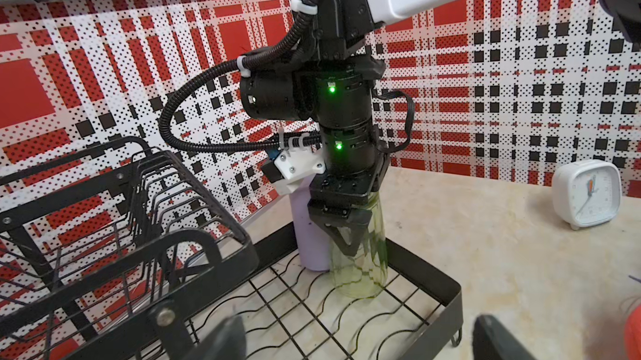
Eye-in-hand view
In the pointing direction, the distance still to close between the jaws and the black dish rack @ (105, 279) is 4.1cm.
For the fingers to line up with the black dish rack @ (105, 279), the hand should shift 11.4cm left.
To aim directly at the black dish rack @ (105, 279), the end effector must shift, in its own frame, down.
